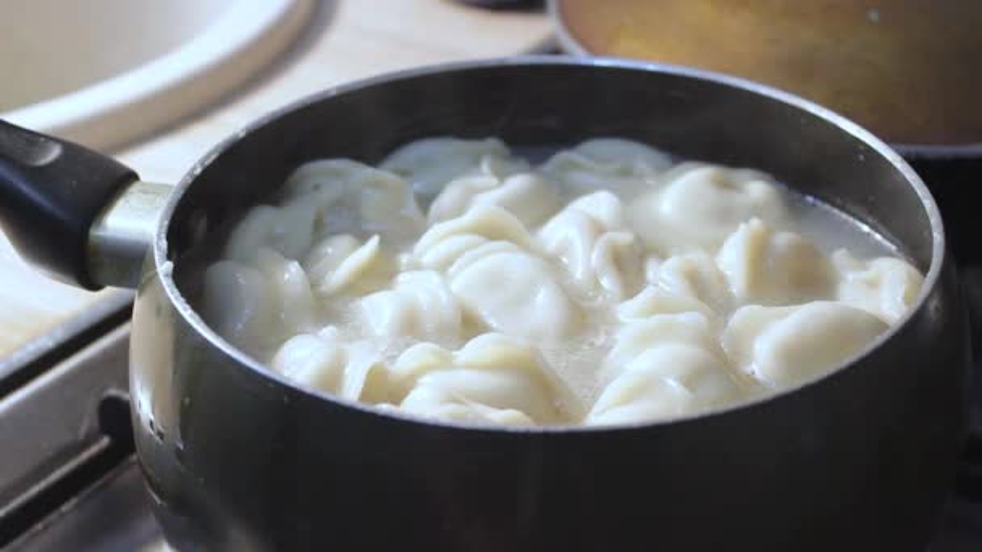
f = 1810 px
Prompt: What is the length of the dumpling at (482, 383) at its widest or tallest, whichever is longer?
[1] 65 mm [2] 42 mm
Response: 2

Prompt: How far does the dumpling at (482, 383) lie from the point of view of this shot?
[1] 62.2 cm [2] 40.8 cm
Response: 2

